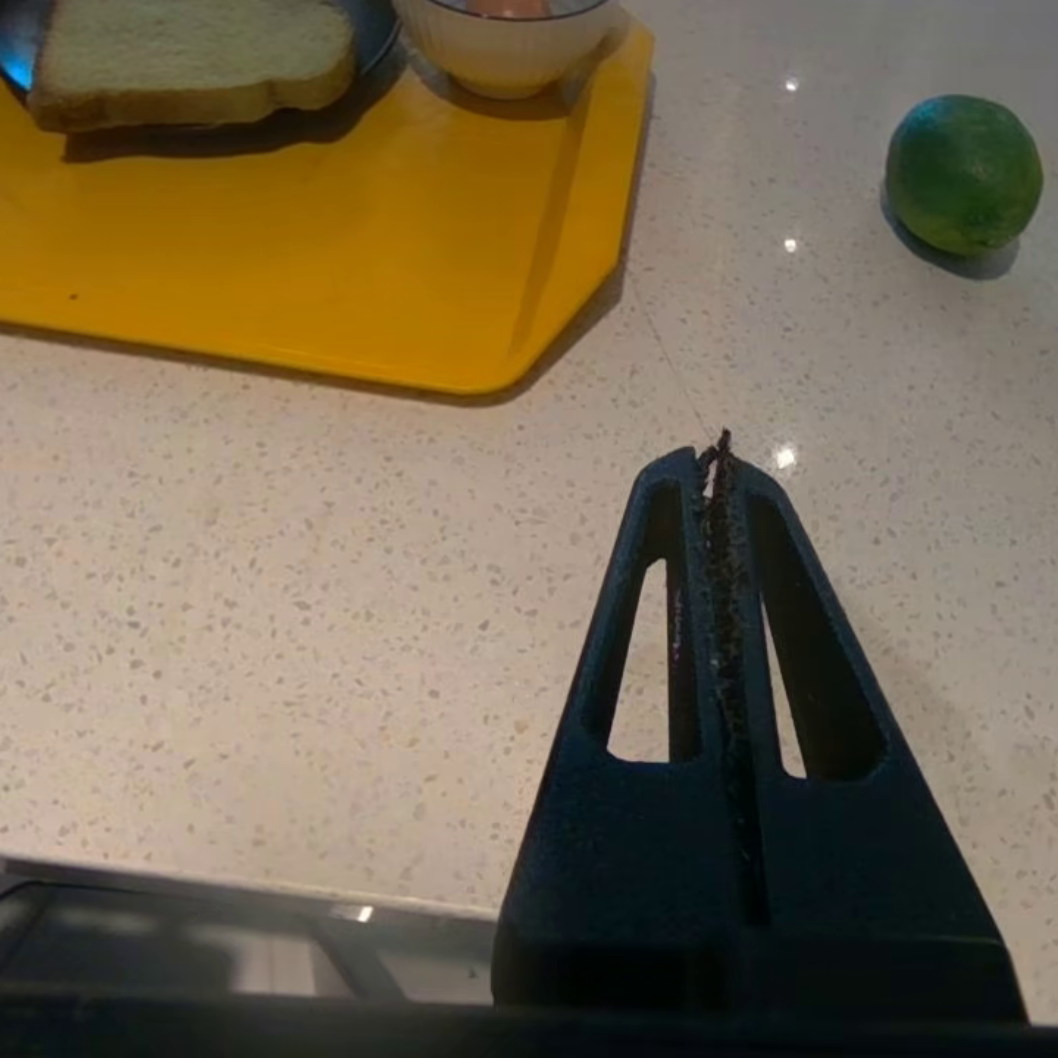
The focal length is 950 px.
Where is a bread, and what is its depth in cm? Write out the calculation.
Location: (147, 60)
Endpoints: (36, 66), (353, 66)
Span in the image = 353 - 36 = 317 px
Physical span ~ 13.3 cm
Depth = focal length * physical span / span in the image = 950 * 13.3 / 317 = 39.9 cm
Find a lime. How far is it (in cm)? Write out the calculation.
Location: (964, 178)
Endpoints: (964, 96), (964, 254)
Span in the image = 254 - 96 = 158 px
Physical span ~ 6.9 cm
Depth = focal length * physical span / span in the image = 950 * 6.9 / 158 = 41.5 cm
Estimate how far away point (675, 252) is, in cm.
43.4
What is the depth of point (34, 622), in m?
0.316
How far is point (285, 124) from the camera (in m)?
0.456
